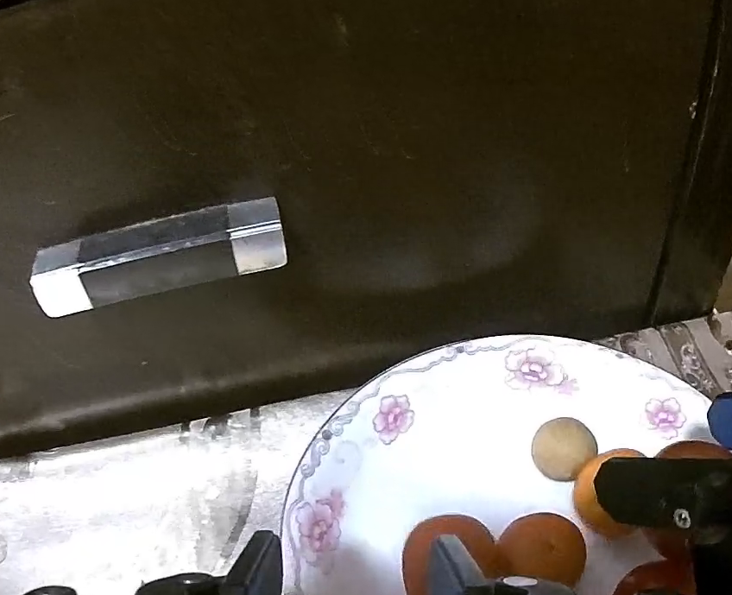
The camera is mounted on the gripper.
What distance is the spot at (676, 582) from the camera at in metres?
0.172 m

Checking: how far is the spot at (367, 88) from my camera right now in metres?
0.209 m

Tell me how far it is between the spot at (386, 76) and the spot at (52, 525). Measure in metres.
0.218 m

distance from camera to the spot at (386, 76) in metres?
0.208 m

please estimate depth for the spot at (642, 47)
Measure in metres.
0.220 m

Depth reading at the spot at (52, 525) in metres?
0.233 m

